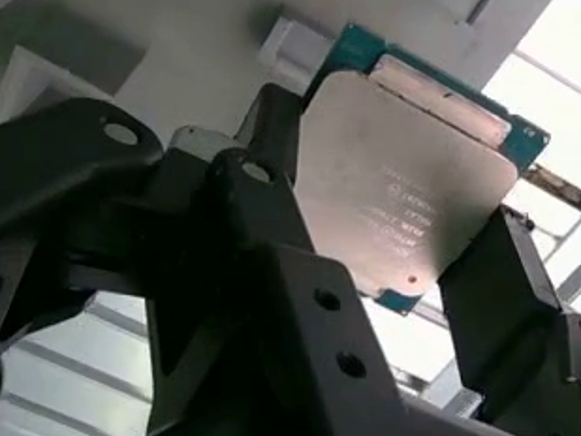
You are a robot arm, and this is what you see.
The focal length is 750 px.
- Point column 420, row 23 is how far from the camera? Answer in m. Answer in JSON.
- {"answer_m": 0.249}
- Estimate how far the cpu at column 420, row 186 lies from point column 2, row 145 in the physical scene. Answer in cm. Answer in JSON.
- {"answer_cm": 8.0}
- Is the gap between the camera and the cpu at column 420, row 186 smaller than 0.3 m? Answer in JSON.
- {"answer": true}
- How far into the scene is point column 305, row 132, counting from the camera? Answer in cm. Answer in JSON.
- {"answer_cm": 14.1}
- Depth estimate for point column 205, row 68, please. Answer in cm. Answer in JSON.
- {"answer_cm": 26.8}
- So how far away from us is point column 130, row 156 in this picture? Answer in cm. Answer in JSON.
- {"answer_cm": 10.4}
